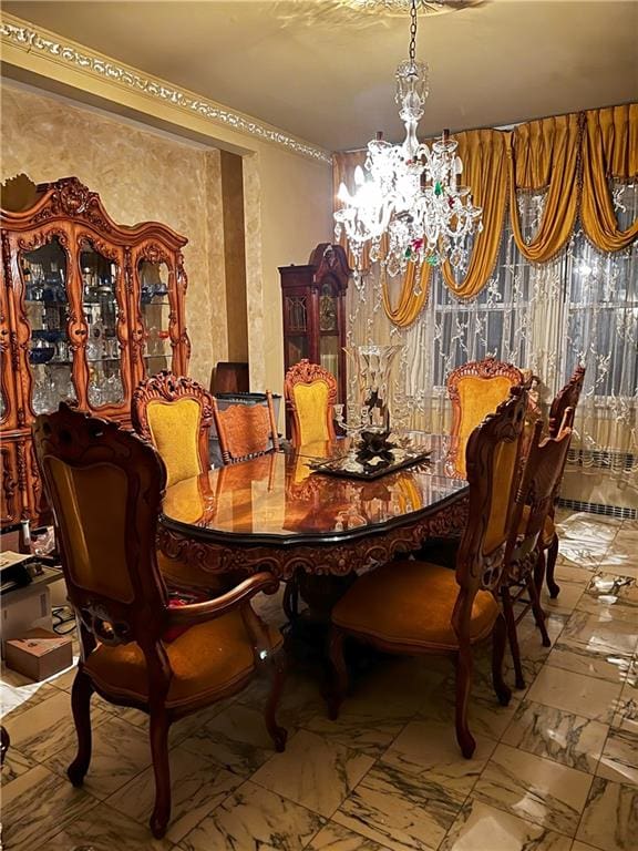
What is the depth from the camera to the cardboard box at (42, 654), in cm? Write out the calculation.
Edges: (3, 654), (72, 654)
Actual span parallel to the image plane ~ 27.7 cm
Span in pixels = 72 - 3 = 69 px
Focal length ~ 620 px
Distance = focal length * actual span / span in pixels = 620 * 27.7 / 69 = 248.9 cm
